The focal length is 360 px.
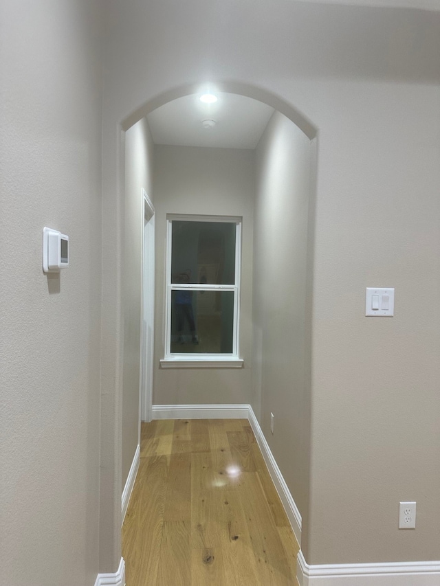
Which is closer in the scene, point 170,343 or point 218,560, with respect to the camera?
point 218,560

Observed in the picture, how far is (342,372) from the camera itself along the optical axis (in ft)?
5.08

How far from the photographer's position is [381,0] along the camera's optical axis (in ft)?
4.88

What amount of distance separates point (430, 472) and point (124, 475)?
5.14 feet

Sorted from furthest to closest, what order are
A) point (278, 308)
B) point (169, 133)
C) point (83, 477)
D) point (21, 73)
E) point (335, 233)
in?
point (169, 133), point (278, 308), point (335, 233), point (83, 477), point (21, 73)

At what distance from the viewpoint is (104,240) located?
1.47 meters

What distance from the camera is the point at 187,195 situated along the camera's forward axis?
3.37 meters

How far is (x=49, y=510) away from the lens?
98 cm

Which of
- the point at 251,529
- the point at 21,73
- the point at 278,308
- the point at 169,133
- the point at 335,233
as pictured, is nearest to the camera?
the point at 21,73

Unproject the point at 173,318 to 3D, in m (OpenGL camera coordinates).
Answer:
(-0.46, -0.25, -3.60)

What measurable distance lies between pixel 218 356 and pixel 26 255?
292cm

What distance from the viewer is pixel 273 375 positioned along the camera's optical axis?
2.55m

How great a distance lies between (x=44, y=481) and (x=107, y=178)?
43.2 inches

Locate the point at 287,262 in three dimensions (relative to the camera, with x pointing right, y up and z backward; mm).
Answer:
(418, 193, -2244)

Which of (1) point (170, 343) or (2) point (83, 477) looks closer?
(2) point (83, 477)

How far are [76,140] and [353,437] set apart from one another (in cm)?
157

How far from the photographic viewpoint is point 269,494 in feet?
7.52

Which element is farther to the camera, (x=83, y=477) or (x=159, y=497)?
(x=159, y=497)

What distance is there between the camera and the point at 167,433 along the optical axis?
3.15 m

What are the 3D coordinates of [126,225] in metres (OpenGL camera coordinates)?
(-0.49, 0.35, -1.89)

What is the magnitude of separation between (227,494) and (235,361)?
136 cm

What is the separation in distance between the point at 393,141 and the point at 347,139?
20cm

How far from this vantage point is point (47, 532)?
0.96 meters
